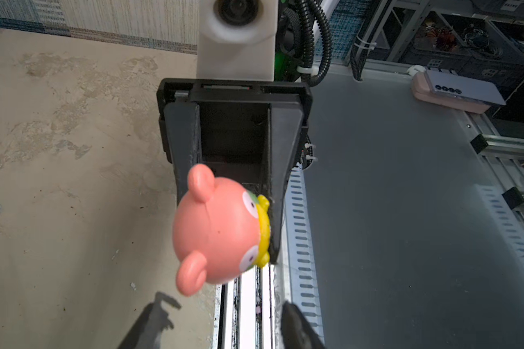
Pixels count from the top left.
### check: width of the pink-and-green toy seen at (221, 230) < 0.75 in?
No

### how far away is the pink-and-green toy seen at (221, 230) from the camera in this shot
4.0 in

